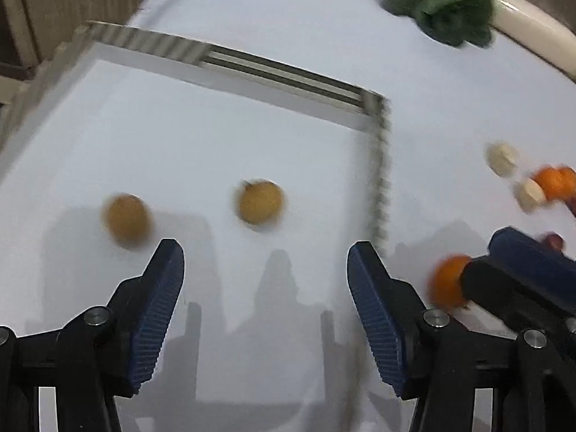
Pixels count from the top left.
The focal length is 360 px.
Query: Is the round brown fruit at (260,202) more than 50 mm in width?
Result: No.
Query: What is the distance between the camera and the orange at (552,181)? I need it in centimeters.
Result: 23.0
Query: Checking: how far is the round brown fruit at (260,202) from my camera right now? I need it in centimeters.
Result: 18.3
